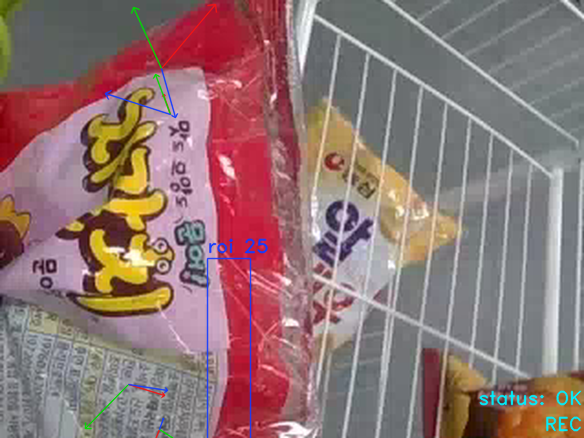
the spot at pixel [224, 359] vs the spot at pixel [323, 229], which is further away spot at pixel [323, 229]
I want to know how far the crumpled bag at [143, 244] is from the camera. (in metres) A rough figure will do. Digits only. 0.17
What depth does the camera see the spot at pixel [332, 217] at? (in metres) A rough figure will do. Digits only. 0.60
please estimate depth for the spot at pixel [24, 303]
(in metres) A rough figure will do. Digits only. 0.17
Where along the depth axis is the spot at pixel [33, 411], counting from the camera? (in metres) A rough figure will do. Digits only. 0.16
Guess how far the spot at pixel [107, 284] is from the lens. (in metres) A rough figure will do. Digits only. 0.16
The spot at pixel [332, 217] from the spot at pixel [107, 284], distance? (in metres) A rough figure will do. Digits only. 0.45
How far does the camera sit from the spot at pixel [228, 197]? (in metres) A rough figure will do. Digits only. 0.18
